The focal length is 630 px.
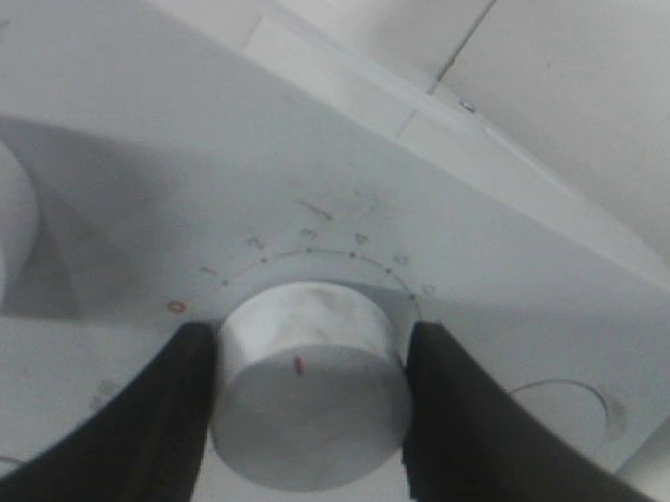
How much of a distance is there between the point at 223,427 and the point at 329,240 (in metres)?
0.037

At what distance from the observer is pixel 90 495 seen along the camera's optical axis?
64 millimetres

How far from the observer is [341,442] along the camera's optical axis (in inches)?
4.52

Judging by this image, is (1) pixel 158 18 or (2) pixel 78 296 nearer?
(1) pixel 158 18

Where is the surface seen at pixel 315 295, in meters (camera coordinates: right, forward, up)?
(-0.003, 0.113, -0.008)

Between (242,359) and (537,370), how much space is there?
0.067m

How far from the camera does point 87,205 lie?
104 mm

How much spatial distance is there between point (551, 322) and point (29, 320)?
0.332 ft

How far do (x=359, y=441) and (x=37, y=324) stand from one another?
6.1 centimetres

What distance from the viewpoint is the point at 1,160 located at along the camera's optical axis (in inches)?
3.63

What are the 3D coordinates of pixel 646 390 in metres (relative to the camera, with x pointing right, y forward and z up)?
(0.070, 0.149, -0.031)

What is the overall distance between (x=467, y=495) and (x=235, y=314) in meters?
0.049

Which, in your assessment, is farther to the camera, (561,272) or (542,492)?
(561,272)

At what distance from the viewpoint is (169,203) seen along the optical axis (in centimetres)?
10.7

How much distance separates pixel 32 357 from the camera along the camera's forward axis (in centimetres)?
11.8

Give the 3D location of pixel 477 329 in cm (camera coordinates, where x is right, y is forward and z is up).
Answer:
(2.9, 13.2, -1.6)

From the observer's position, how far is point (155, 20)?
0.093m

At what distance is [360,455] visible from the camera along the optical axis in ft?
0.383

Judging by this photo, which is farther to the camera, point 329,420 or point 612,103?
point 612,103

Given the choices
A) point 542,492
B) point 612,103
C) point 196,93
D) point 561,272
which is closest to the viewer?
point 542,492

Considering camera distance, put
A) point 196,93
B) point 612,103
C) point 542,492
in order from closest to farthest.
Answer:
1. point 542,492
2. point 196,93
3. point 612,103

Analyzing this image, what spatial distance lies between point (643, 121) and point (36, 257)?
0.655 feet

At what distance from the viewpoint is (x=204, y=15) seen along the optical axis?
10.3 centimetres
